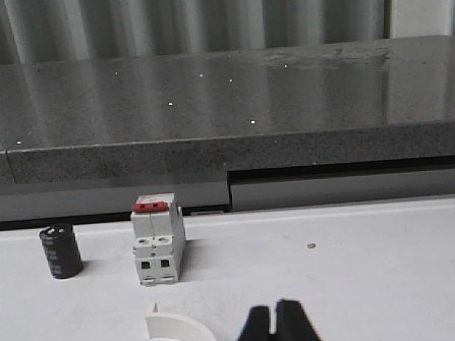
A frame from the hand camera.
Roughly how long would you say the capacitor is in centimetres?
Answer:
~5.3 cm
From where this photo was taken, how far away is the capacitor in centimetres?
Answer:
~48.0 cm
